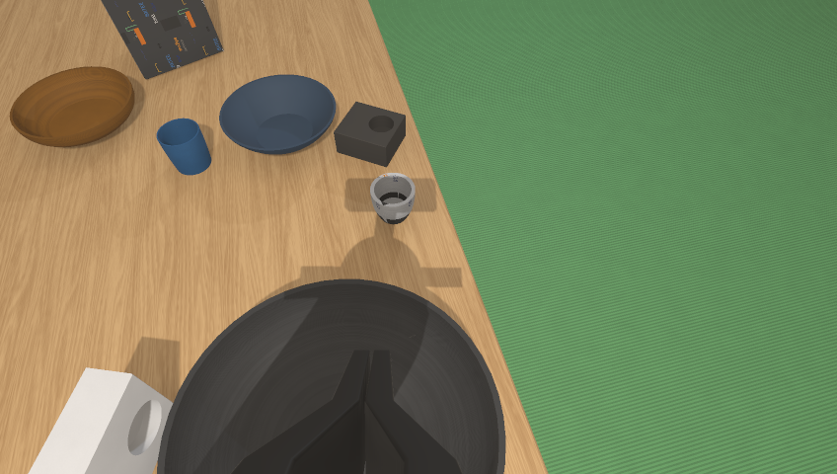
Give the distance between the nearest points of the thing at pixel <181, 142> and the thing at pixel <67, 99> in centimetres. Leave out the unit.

7.5

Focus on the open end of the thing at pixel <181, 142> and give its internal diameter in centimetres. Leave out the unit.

4.2

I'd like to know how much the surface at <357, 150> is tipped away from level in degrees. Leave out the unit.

90

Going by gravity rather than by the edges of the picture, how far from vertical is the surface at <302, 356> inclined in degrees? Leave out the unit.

57

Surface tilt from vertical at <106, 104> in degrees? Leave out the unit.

89

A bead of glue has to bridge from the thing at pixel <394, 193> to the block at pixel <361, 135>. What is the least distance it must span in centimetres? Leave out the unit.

4.6

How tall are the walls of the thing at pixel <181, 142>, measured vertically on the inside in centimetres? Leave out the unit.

4.0

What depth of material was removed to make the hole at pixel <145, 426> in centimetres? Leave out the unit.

1.5

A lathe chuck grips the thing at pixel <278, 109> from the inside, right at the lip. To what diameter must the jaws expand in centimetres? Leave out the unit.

12.9

